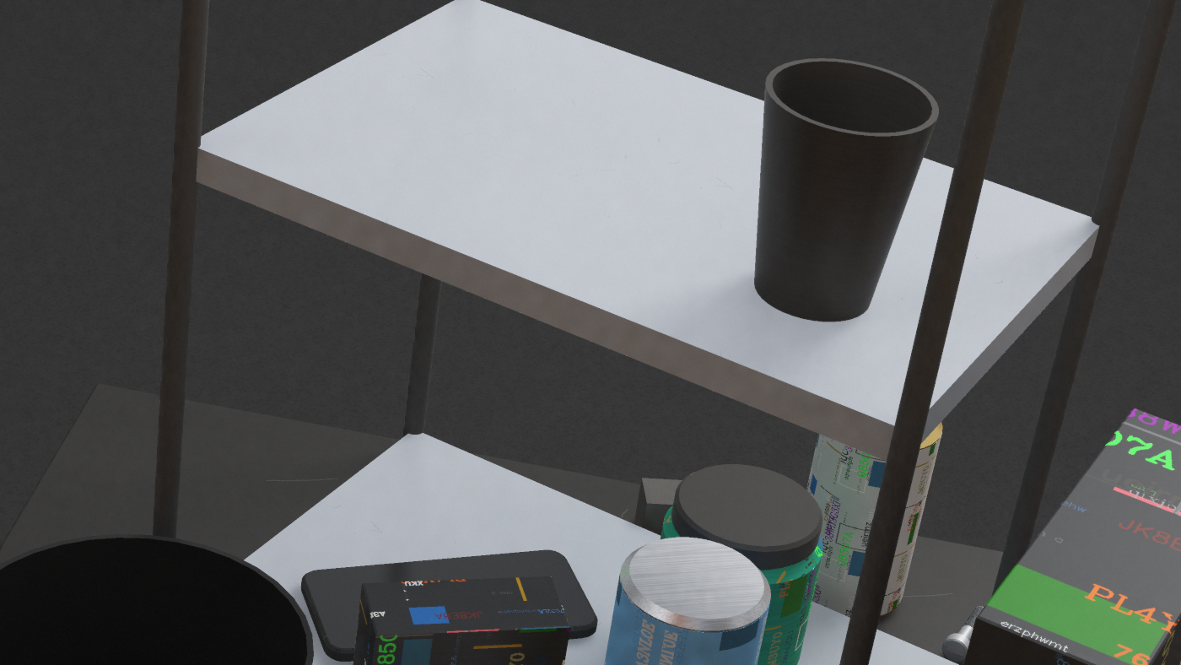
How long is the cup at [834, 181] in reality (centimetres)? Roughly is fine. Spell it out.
Eleven centimetres.
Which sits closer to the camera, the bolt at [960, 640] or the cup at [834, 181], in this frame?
The cup.
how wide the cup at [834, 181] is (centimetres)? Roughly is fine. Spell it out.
Six centimetres.
